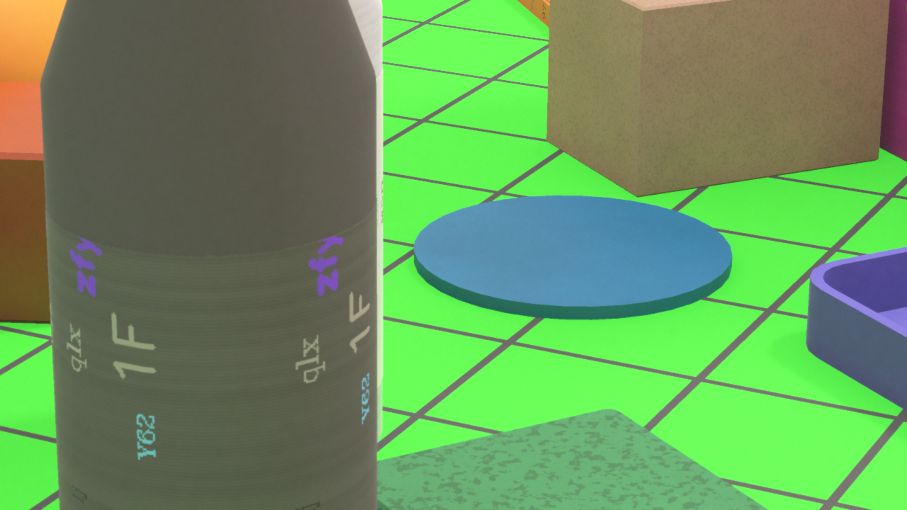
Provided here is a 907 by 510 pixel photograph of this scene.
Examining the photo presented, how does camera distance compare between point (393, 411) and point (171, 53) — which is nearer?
point (171, 53)

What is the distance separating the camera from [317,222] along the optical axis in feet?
1.527

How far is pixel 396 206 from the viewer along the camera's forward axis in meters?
0.827

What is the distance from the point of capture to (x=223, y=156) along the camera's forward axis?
45.3cm

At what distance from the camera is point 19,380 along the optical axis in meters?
0.698

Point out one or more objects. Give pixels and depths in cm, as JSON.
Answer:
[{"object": "coaster", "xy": [572, 257], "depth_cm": 77.5}]

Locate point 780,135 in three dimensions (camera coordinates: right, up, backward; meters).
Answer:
(0.104, 0.038, -0.852)

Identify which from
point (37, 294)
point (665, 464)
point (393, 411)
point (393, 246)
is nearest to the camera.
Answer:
point (665, 464)

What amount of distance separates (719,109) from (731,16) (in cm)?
3.0

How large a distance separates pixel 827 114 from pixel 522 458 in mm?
317

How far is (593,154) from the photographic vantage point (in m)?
0.858

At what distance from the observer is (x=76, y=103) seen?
459 mm

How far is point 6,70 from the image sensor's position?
802mm

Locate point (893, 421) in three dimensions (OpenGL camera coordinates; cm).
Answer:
(11.2, -4.2, -67.8)

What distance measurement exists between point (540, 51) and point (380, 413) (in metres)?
0.348

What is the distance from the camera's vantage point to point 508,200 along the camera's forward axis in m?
0.821

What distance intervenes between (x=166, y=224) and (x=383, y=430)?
0.724ft

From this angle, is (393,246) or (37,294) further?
(393,246)
